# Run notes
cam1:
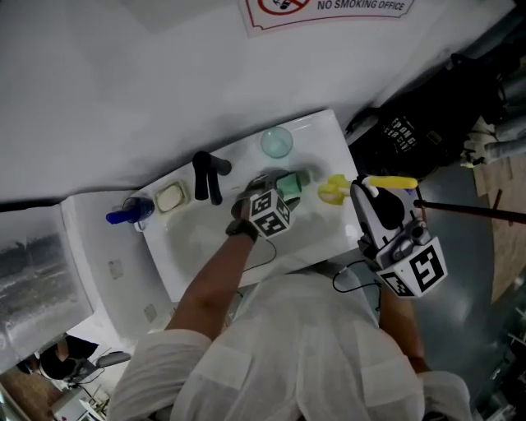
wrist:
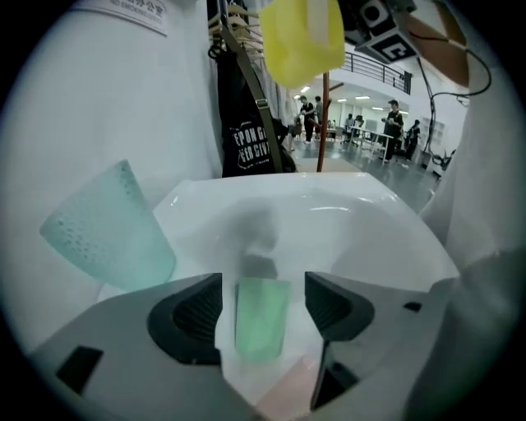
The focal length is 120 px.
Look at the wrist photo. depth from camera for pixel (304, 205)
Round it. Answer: 17cm.
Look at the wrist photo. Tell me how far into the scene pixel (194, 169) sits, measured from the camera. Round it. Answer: 28cm.
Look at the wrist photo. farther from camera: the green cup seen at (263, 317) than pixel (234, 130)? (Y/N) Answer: N.
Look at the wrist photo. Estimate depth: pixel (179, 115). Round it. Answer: 20cm.
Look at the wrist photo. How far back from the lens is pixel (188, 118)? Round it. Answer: 23cm.
